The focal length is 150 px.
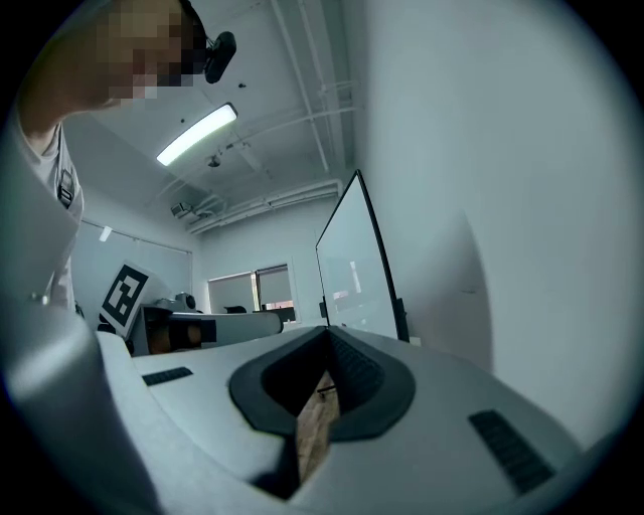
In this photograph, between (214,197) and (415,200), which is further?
(214,197)

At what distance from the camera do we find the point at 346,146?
7.440 feet

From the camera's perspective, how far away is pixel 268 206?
2.47 metres

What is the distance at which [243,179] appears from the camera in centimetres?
269.3

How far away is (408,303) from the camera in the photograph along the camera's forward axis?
54.58 inches

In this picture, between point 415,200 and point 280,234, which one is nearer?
point 415,200

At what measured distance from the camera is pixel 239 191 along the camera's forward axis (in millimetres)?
2745

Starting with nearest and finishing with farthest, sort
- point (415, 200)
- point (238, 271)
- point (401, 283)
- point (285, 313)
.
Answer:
1. point (415, 200)
2. point (401, 283)
3. point (285, 313)
4. point (238, 271)

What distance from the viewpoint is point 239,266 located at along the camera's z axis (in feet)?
8.94

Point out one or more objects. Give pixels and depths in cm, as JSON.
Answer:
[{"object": "narrow whiteboard", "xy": [351, 271], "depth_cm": 84.1}]

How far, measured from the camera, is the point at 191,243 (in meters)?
2.68

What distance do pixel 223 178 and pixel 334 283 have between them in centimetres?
304.1

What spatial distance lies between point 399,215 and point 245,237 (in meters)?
2.72

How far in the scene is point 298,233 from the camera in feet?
8.45

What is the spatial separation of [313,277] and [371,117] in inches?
86.33

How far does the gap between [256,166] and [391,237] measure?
7.940 ft

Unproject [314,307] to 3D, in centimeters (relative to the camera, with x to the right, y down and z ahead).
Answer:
(-16.7, 83.6, 228.0)

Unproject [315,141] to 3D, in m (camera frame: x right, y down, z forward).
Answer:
(-0.163, -1.880, 2.196)
